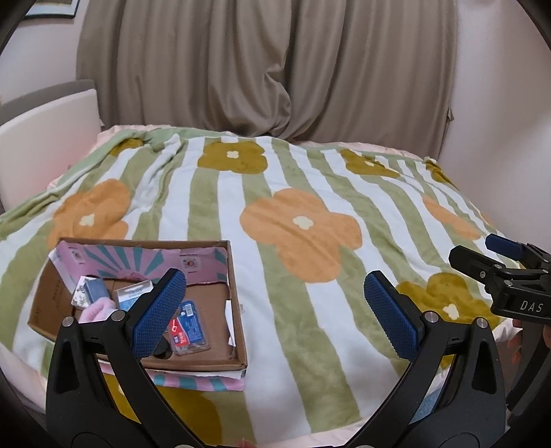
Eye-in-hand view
If you measured straight from pixel <185, 205> to the flowered blanket near <295, 275> with a ruler, what would you get, in cm? Don't use digits.
Thirty-one centimetres
What is the distance between the camera and the flowered blanket near <295, 275>, in cm? Don't use digits.
Thirty-seven centimetres
Can you tell me whether pixel <444, 282> or pixel <148, 173> is closer to the camera?
Pixel <444, 282>
How far away does pixel <96, 254> sit from the point where this was shot, in cm? Don't use digits.
Twenty-four centimetres
farther from camera: pixel <373, 235> or pixel <203, 365>?
Pixel <373, 235>
